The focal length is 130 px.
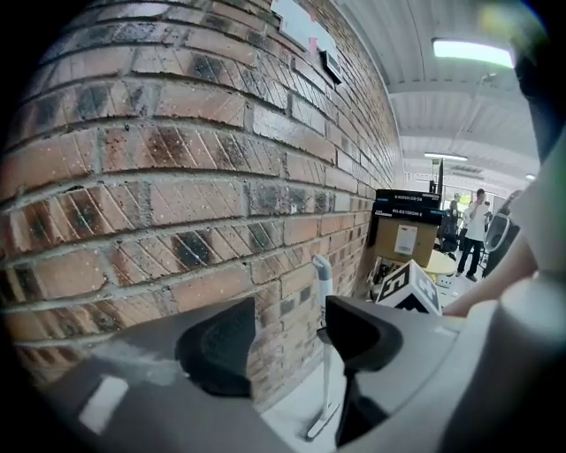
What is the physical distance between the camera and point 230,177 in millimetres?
156

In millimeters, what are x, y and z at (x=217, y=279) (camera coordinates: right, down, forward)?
(-96, 69, 168)

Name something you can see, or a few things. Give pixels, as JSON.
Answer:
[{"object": "broom", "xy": [323, 292]}, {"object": "person", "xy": [477, 229]}]

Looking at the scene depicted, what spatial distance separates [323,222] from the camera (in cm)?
32.3

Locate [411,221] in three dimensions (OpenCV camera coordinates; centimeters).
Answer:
(62.4, -4.2, 52.5)

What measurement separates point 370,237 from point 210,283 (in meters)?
0.831

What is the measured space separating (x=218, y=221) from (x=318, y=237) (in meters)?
0.234

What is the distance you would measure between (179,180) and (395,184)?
222.2 cm

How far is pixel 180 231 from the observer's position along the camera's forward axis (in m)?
0.128

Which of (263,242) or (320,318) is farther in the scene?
(320,318)

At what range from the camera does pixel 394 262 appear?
606mm

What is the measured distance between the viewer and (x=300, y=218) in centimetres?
26.1

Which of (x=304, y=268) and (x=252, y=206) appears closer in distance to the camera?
(x=252, y=206)

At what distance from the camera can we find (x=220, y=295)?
0.571 ft

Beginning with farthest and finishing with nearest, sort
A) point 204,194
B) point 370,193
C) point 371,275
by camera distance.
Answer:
1. point 371,275
2. point 370,193
3. point 204,194

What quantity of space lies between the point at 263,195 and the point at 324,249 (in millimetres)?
231

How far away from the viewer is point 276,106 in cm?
17.1

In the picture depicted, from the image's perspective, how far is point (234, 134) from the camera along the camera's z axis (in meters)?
0.144
